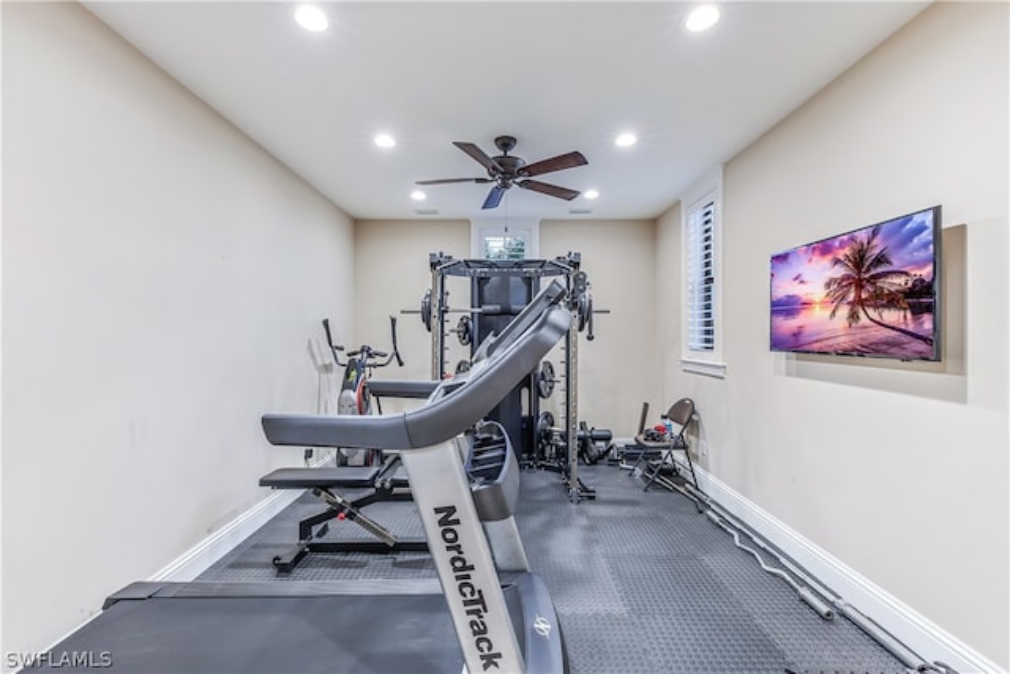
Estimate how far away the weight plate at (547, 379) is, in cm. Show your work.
Edge pixels: (546, 360), (546, 399)
True span: about 35.0 cm
Apparent span = 399 - 360 = 39 px
Focal length: about 430 px
Depth = focal length * true span / apparent span = 430 * 35.0 / 39 = 385.9 cm
